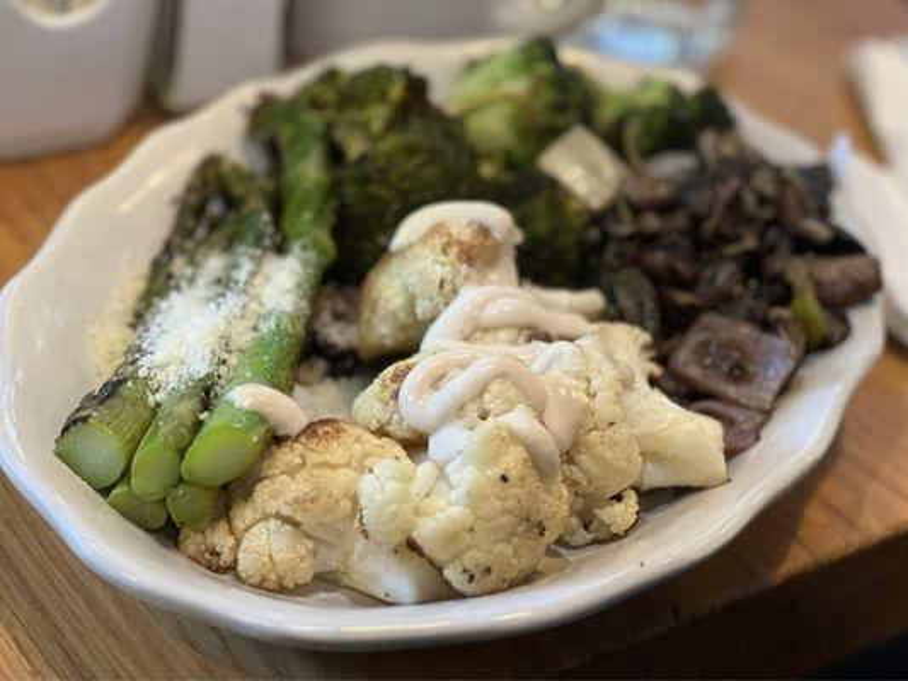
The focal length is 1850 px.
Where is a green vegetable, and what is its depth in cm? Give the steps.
Location: (276, 327)
Edge pixels: (222, 484), (321, 120)
Size in the image = √((321 − 222)² + (484 − 120)²) = 377 px
Physical size ≈ 9.7 cm
Depth = focal length × physical size / size in the image = 1850 × 9.7 / 377 = 47.6 cm
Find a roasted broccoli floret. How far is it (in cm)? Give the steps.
Location: (399, 186)
Edge pixels: (334, 269), (459, 126)
Size in the image = √((459 − 334)² + (269 − 126)²) = 190 px
Physical size ≈ 5.4 cm
Depth = focal length × physical size / size in the image = 1850 × 5.4 / 190 = 52.6 cm
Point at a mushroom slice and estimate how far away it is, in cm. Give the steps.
Location: (733, 361)
Edge pixels: (678, 346), (789, 375)
Size in the image = √((789 − 678)² + (375 − 346)²) = 115 px
Physical size ≈ 3.1 cm
Depth = focal length × physical size / size in the image = 1850 × 3.1 / 115 = 49.9 cm
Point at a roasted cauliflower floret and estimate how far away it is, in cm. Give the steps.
Location: (293, 508)
Edge pixels: (208, 567), (375, 436)
Size in the image = √((375 − 208)² + (567 − 436)²) = 212 px
Physical size ≈ 4.9 cm
Depth = focal length × physical size / size in the image = 1850 × 4.9 / 212 = 42.8 cm
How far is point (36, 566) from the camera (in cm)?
44.4
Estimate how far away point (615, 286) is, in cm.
53.1
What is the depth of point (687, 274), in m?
0.53
